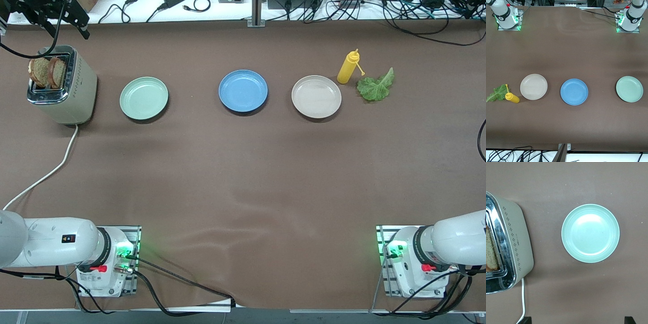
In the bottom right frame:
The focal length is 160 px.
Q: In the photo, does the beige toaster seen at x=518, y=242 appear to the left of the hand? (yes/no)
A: yes
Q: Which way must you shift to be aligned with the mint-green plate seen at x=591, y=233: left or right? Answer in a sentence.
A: Measured against the claw, the mint-green plate seen at x=591, y=233 lies right.
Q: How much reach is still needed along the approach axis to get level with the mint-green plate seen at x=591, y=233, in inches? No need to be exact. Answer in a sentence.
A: Depth-wise, along the approach, the mint-green plate seen at x=591, y=233 lies in front of the fingers by 16 in.
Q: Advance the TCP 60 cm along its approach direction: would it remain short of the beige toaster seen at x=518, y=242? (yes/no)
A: no
